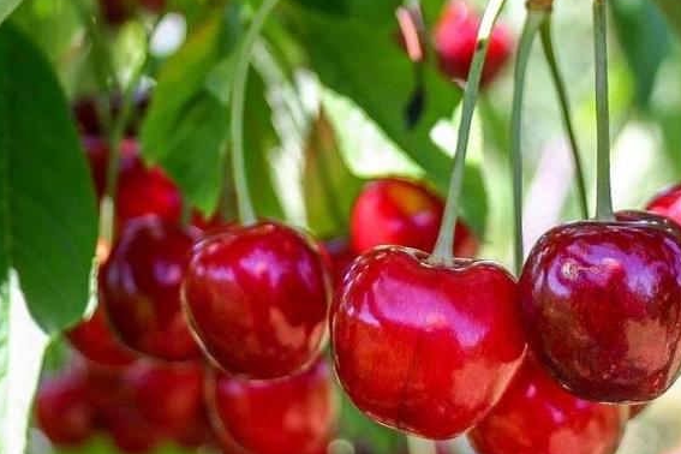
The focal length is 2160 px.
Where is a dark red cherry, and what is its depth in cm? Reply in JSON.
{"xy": [614, 305], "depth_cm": 26.0}
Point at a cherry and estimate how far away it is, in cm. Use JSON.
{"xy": [425, 339], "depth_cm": 26.9}
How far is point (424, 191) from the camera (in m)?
0.34
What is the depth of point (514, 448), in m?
0.29
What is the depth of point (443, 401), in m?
0.27
